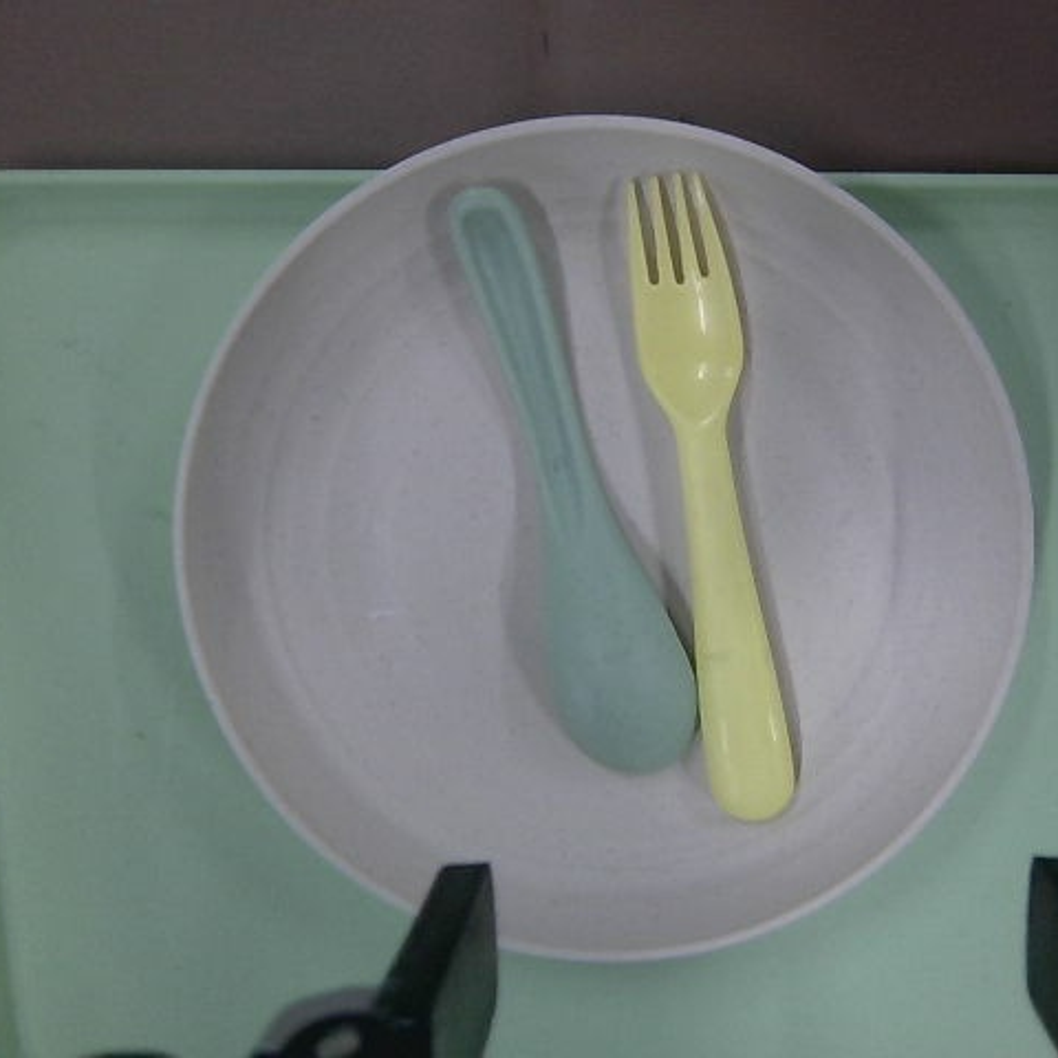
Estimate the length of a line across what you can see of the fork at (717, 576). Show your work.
True size ~ 16.0 cm
Opposite edges: (670, 174), (746, 818)
Size in the image = sqrt((746 - 670)**2 + (818 - 174)**2) = 648 px
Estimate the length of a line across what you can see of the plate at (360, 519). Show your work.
True size ~ 19.5 cm
Opposite edges: (208, 379), (1003, 693)
Size in the image = sqrt((1003 - 208)**2 + (693 - 379)**2) = 855 px
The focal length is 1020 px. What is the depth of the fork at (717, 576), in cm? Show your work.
Depth = focal length * true size / size in the image = 1020 * 16.0 / 648 = 25.2 cm
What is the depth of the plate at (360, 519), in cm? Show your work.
Depth = focal length * true size / size in the image = 1020 * 19.5 / 855 = 23.3 cm
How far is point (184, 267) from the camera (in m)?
0.246
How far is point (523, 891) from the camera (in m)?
0.270
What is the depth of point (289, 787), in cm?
24.9
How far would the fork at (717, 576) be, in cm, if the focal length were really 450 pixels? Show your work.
Depth = focal length * true size / size in the image = 450 * 16.0 / 648 = 11.1 cm
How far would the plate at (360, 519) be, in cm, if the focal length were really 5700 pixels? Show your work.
Depth = focal length * true size / size in the image = 5700 * 19.5 / 855 = 130.0 cm
